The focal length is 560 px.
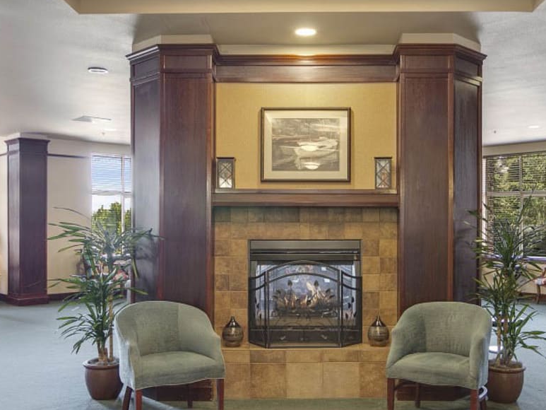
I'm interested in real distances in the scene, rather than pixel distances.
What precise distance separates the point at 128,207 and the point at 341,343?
7.34 meters

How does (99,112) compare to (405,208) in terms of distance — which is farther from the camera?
(99,112)

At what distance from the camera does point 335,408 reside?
410 centimetres

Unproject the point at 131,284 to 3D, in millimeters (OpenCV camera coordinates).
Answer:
(-1142, 641, 4578)

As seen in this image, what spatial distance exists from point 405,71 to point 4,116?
5721 mm

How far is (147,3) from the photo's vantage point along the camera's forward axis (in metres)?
3.88

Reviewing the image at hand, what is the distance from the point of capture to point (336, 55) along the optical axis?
4550mm

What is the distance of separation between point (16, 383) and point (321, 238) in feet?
9.42

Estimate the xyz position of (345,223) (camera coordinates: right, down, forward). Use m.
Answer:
(0.60, 0.15, 4.58)

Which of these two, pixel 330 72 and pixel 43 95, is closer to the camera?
pixel 330 72

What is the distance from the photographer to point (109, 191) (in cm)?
1051

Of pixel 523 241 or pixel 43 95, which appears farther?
pixel 43 95

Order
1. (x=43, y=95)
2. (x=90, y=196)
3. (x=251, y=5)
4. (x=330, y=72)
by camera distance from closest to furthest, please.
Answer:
(x=251, y=5) → (x=330, y=72) → (x=43, y=95) → (x=90, y=196)

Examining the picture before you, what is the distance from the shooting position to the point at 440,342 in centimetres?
399

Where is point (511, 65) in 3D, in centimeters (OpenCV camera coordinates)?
(215, -126, 498)

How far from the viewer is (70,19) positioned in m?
3.95

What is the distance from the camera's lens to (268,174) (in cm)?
456

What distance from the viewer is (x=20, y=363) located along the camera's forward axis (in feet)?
18.1

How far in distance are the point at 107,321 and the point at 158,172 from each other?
3.94 ft

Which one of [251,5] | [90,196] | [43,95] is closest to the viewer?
[251,5]

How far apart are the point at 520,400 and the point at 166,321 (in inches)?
110

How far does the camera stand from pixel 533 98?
249 inches

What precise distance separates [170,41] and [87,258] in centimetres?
177
